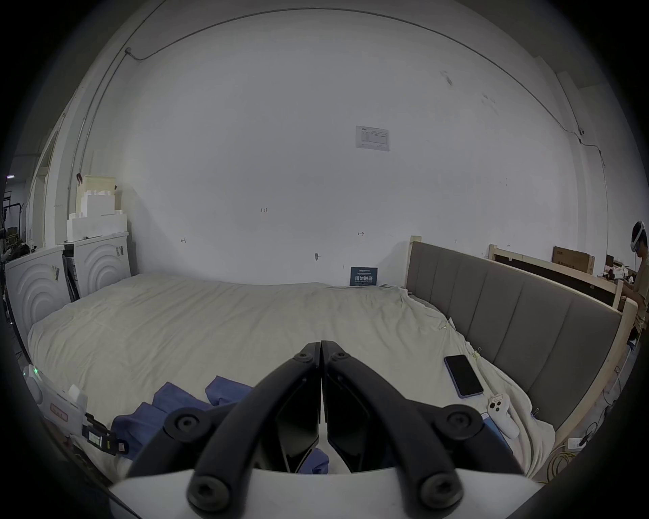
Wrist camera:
How far back from the lens is the spot at (243, 246)?
Answer:
Roughly 1172 mm
Estimate the camera's range to the spot at (213, 239).
Answer:
Roughly 1157 mm
how far the spot at (167, 215) from the spot at (442, 201)
Answer:
Roughly 2007 mm
From this vantage point, how far off is the spot at (190, 318)?
Answer:
Roughly 641 mm
